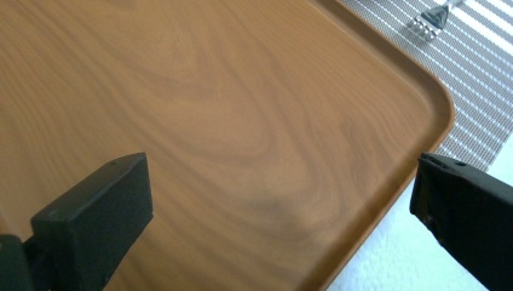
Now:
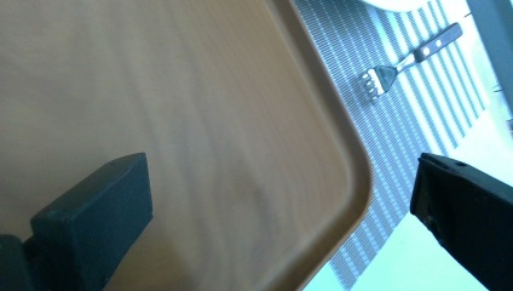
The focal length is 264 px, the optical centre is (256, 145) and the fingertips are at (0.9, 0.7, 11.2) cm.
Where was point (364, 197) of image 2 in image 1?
[446, 113]
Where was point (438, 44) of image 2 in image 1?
out of view
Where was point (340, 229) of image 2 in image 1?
[428, 143]
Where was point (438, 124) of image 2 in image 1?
out of view
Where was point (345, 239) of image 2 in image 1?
[435, 147]
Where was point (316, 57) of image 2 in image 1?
[359, 22]
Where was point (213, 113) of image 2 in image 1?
[291, 79]
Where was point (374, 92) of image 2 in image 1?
[429, 32]
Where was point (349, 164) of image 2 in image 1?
[421, 92]
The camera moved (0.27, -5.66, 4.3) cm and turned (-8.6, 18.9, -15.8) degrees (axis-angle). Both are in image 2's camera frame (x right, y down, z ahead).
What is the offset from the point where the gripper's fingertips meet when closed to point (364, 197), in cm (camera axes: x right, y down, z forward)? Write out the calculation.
Match in image 1: (446, 113)
Lens distortion: small
With the camera's turn undone = (446, 113) rotated by (8.6, -18.9, 15.8) degrees = (345, 115)
Shift in y = 115 - 197 = -82 px
Pixels from centre = 115 - 145 = -30 px
Depth = (focal length × move down - pixels from centre × move ahead) / shift = (264 × (-5.66) - (-30) × 4.3) / (-82) = (-1494.24 - (-129)) / (-82) = -1365.24 / (-82) = 16.6 cm
Right of the camera = (x - centre x) × depth / focal length = (364 - 256) × 16.6 / 264 = 6.8 cm
Down from the camera = (y - centre y) × depth / focal length = (197 - 145) × 16.6 / 264 = 3.3 cm
From the fingertips = (right, down, depth) - fingertips = (6.8, 3.3, 16.6) - (0.9, 0.7, 11.2) = (5.9, 2.6, 5.4) cm
If I closed now, would that point be between the fingertips? no
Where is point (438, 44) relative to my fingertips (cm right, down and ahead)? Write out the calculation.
Match in image 1: out of view, so can't triangulate
Depth by eye ≈ 25.6 cm
Right of the camera ≈ 17.9 cm
Down from the camera ≈ -9.9 cm
From the fingertips = (right, down, depth) - fingertips = (17.9, -9.9, 25.6) - (0.9, 0.7, 11.2) = (17.0, -10.6, 14.4) cm
If I closed now, would that point be between the fingertips? no
